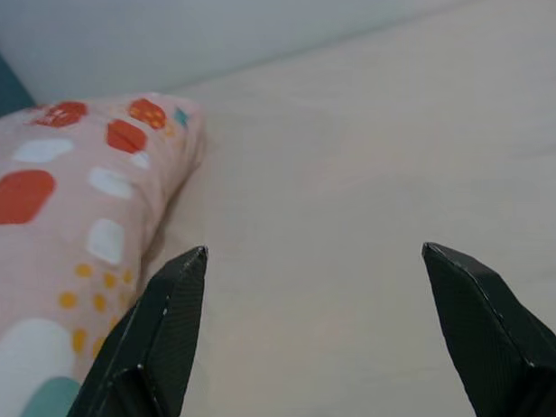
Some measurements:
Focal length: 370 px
In terms of distance to the camera, between the surface at x=450, y=170 and the surface at x=232, y=405 the larger belongs to the surface at x=450, y=170.
In the comparison between the surface at x=97, y=368 and the surface at x=185, y=30, the closer to the camera is the surface at x=97, y=368.
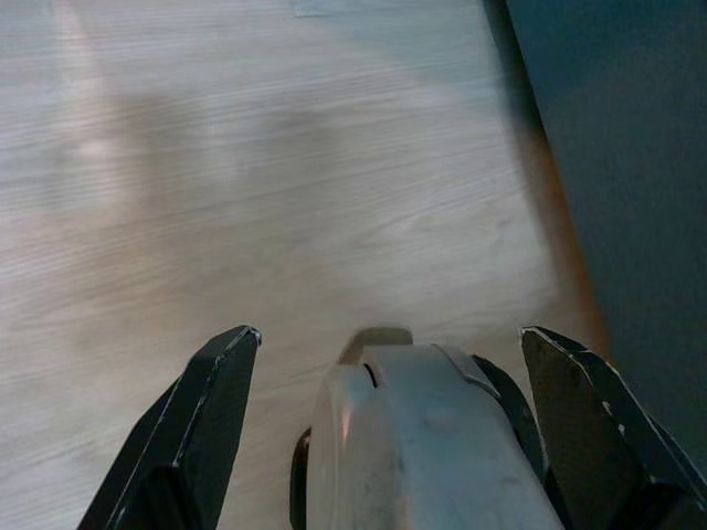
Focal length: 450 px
In terms of distance to the camera, between the surface at x=143, y=294 and the surface at x=275, y=67 the larger belongs to the surface at x=275, y=67.
In the comparison between the surface at x=4, y=288 and the surface at x=400, y=274, the closer to the camera is the surface at x=4, y=288.
